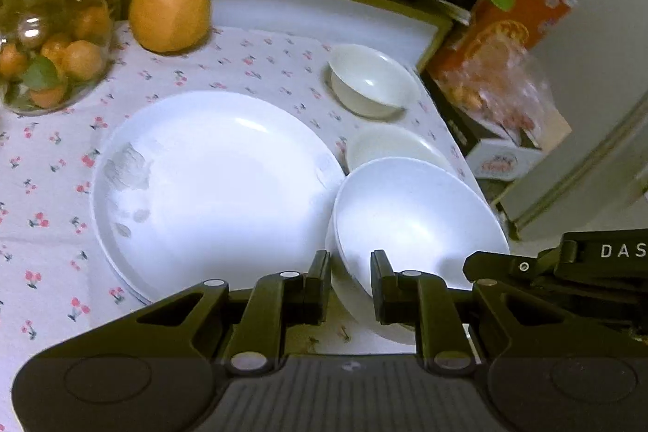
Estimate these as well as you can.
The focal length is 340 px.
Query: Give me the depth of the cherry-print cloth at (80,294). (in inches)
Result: Roughly 6 in
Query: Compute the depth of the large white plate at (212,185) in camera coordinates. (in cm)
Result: Roughly 22 cm
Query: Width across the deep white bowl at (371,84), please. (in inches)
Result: Roughly 4 in
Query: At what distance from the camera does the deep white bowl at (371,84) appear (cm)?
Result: Roughly 39 cm
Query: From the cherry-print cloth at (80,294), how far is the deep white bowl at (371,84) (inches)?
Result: Roughly 14 in
